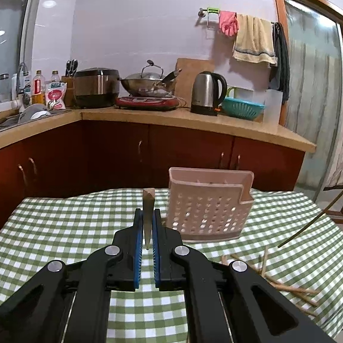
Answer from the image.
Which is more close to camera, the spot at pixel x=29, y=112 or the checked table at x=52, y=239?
the checked table at x=52, y=239
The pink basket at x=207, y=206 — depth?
about 33.9 centimeters
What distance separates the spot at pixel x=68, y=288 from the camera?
about 5.3 centimeters
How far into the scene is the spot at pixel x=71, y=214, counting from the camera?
about 40.5 centimeters
